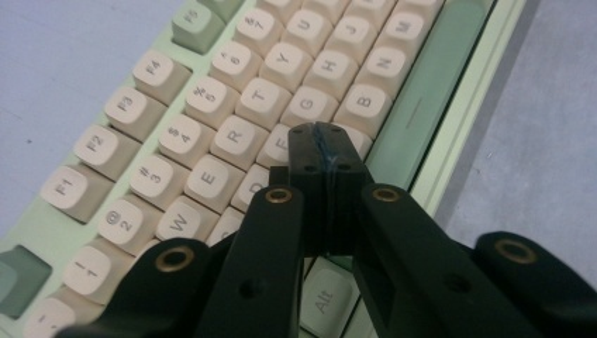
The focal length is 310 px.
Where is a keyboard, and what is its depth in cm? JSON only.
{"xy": [376, 66], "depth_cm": 11.8}
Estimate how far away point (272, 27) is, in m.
0.129
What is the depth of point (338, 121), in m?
0.115
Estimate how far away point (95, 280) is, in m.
0.103
